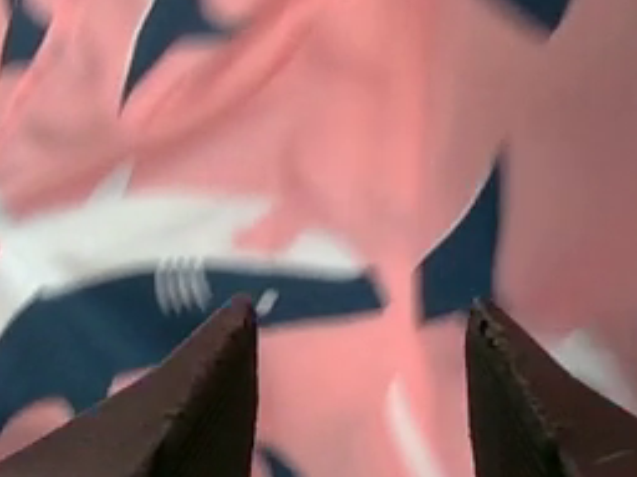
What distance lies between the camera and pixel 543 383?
106 mm

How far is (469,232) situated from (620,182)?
33mm

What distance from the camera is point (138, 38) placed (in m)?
0.231

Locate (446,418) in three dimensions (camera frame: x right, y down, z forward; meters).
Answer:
(0.030, 0.039, 0.226)

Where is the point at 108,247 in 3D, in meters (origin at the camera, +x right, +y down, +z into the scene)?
(-0.050, 0.001, 0.255)

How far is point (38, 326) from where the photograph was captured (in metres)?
0.267

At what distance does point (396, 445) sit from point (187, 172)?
0.081 m

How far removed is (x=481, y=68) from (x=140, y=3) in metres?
0.079

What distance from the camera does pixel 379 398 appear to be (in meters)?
0.238

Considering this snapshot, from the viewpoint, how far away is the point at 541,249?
0.651 feet

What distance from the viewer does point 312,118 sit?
22.5cm

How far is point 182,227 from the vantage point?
0.245 meters

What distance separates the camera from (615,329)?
0.194 metres

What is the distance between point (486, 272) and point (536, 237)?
0.044 ft

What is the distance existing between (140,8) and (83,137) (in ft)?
0.131

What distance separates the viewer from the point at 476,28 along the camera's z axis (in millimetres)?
197

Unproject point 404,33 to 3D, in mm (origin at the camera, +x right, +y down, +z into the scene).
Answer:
(19, -42, 208)

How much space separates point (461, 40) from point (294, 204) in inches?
2.22
